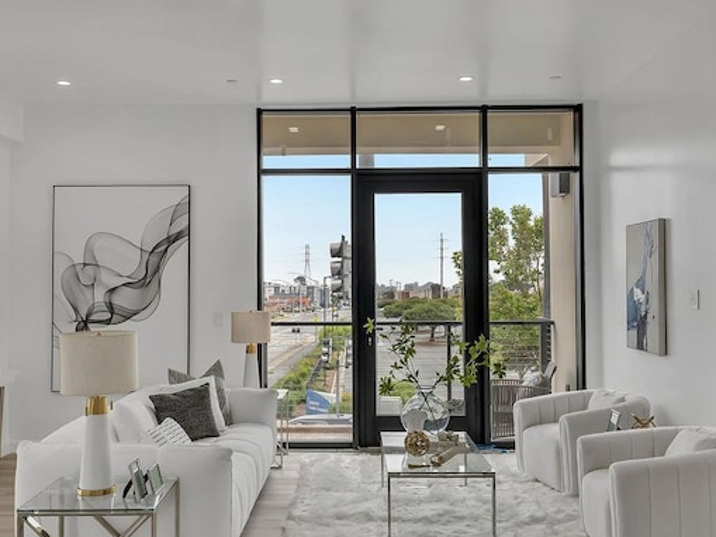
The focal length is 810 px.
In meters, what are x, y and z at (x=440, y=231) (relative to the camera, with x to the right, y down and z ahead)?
(0.72, -0.32, 7.05)

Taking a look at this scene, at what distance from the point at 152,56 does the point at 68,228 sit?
80.8 inches

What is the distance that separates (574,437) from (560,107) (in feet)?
10.3

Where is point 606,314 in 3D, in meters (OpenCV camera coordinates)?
(2.06, 0.38, 6.78)

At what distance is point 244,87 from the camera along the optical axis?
20.7ft

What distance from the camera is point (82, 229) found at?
6.84m

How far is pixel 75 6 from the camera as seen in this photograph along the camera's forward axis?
4434 mm

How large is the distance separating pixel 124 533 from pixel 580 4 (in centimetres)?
359

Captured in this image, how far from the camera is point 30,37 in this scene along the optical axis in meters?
5.00

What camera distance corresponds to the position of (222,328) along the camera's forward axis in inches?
269

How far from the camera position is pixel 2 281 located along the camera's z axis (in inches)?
265

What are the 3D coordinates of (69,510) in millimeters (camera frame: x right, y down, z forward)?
(-1136, 956, 3172)

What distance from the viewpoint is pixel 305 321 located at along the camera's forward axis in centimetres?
700

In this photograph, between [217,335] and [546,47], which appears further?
[217,335]

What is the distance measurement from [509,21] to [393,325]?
2955 millimetres

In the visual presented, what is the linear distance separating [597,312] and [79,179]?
179 inches

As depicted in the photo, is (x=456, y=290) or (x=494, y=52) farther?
(x=456, y=290)

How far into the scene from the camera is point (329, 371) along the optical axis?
6.96 meters

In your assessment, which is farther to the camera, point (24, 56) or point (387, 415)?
point (387, 415)

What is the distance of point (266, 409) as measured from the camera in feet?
19.2

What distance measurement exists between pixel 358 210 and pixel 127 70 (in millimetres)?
2247
